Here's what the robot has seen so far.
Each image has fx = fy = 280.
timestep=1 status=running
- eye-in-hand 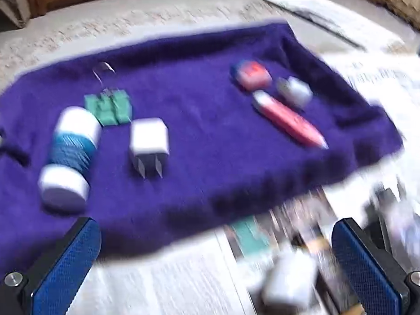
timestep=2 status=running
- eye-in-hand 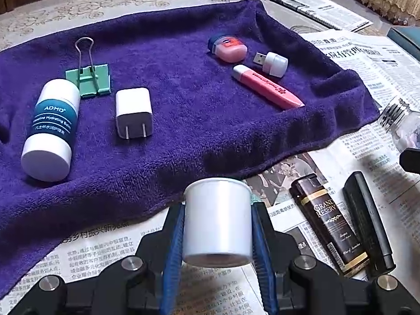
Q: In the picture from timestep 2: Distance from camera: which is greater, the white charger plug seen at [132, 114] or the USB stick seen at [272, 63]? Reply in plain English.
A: The USB stick is more distant.
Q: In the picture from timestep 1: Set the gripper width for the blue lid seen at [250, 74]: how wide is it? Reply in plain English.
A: About 3.9 cm across.
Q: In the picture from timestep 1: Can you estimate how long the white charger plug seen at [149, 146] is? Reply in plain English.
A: It comes to about 4.4 cm.
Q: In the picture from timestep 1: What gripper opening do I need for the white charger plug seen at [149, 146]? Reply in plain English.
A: It measures about 2.9 cm.
